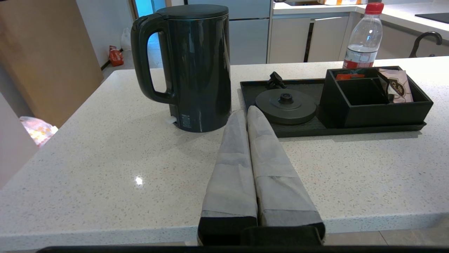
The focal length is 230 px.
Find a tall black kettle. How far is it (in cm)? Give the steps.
Location: (191, 67)
Endpoints: (135, 70), (229, 67)
Apparent span = sqrt((229 - 135)^2 + (70 - 67)^2) = 94 px
Actual span ≈ 17.3 cm
Depth = focal length * actual span / apparent span = 230 * 17.3 / 94 = 42.3 cm
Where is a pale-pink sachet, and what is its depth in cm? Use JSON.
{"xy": [398, 88], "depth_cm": 47.5}
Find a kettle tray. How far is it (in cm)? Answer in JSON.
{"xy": [308, 130], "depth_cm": 45.7}
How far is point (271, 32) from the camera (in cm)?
186.5
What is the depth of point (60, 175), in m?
0.398
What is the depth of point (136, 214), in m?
0.330
